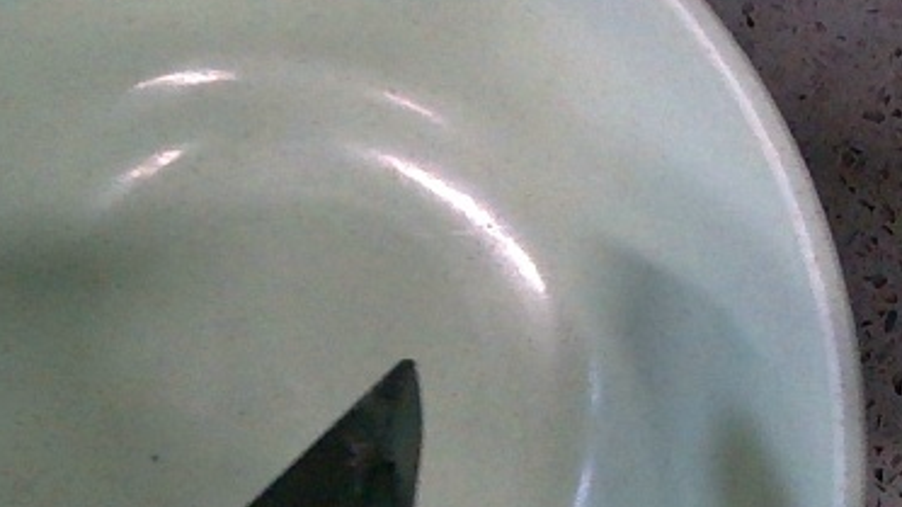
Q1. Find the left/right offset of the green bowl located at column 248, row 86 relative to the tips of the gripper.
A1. Left 0.056 m

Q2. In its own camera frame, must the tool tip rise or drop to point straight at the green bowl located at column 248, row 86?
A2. Up

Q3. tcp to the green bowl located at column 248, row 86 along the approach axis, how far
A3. 0.044 m

